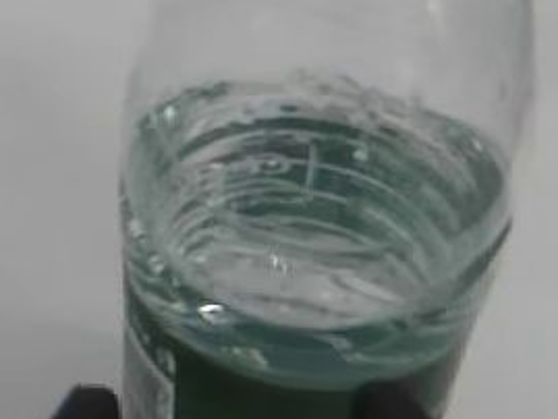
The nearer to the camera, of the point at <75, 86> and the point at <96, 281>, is the point at <96, 281>.
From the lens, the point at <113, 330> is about 9.7 inches away.
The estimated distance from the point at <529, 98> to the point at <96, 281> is 6.0 inches.
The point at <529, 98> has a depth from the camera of 12.8 inches.
